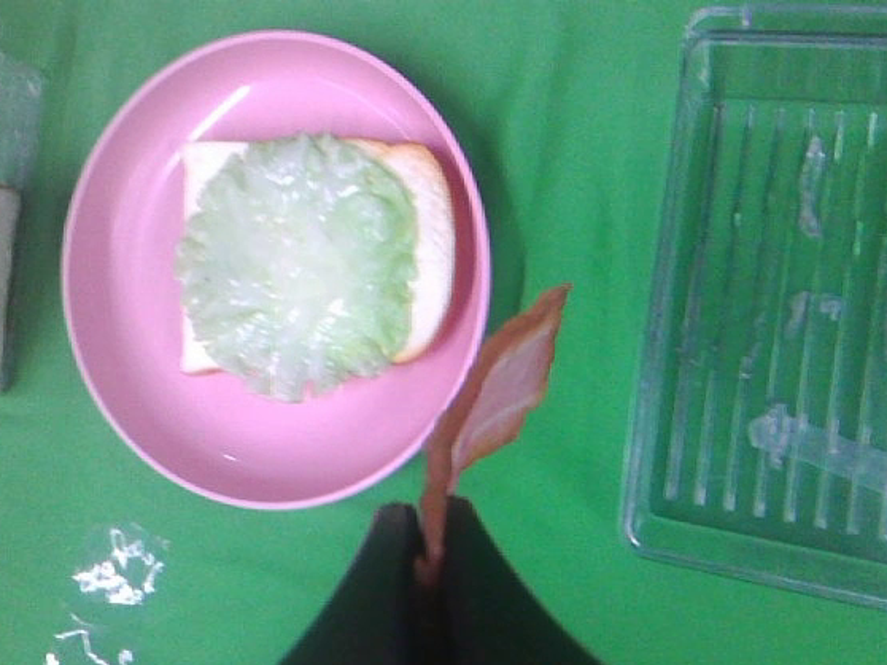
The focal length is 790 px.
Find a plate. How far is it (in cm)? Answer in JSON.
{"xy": [107, 271], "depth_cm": 39.0}
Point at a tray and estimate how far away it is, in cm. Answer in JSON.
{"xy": [790, 303], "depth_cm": 31.4}
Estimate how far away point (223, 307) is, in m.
0.36
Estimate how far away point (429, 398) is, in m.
0.34
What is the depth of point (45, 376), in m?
0.42
